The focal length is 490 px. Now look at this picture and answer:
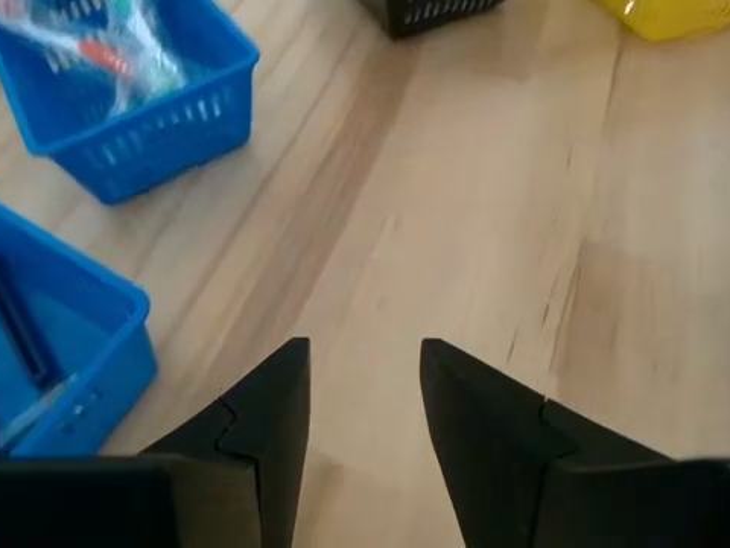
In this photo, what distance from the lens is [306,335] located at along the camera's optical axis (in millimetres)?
218

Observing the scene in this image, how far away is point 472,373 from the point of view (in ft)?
0.28

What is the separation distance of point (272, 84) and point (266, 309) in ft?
0.52

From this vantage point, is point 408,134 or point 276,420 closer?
point 276,420

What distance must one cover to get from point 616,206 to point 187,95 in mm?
216

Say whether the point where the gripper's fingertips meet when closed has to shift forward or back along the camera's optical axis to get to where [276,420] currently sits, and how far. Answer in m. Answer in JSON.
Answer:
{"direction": "back", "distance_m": 0.040}

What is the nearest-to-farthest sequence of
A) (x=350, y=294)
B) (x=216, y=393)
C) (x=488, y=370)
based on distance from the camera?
1. (x=488, y=370)
2. (x=216, y=393)
3. (x=350, y=294)

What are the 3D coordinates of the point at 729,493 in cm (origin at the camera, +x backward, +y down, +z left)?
(-3.7, 1.6, -2.6)

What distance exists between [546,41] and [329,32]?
14.1cm

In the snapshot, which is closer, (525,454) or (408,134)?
(525,454)

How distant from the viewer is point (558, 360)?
0.21 meters

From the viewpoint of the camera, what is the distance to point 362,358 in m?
0.21

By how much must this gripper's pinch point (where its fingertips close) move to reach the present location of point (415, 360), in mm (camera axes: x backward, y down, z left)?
(-103, 17, -21)

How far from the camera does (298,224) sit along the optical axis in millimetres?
249

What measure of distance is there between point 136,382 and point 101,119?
0.18 m

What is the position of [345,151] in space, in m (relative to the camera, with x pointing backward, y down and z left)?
(-0.276, -0.068, 0.011)

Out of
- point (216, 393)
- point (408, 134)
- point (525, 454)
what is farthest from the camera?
point (408, 134)

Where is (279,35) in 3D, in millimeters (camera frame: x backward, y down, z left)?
(-333, -163, 59)

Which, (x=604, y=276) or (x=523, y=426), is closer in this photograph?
(x=523, y=426)

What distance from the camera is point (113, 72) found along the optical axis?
25.8cm

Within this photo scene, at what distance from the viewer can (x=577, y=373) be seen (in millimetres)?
210

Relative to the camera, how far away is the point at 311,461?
0.19 metres

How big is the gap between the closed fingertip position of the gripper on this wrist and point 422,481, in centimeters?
9.9

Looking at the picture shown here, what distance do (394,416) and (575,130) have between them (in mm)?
192

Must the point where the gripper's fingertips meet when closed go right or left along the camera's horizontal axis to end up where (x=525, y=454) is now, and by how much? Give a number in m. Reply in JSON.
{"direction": "right", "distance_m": 0.019}

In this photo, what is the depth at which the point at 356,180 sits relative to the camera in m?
0.27

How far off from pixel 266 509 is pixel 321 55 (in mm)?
310
